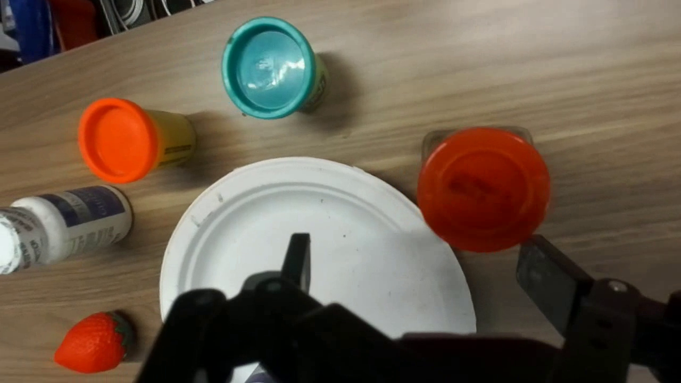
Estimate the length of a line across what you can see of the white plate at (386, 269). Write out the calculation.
Physical size ≈ 18.6 cm
Opposite edges: (173, 232), (454, 256)
Size in the image = √((454 − 173)² + (256 − 232)²) = 282 px
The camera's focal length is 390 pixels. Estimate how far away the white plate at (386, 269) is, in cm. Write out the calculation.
Distance = focal length × physical size / size in the image = 390 × 18.6 / 282 = 25.7 cm
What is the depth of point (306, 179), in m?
0.24
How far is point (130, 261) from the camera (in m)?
0.31
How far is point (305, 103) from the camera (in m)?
0.21
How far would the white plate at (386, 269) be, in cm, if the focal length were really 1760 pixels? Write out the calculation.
Distance = focal length × physical size / size in the image = 1760 × 18.6 / 282 = 116.1 cm
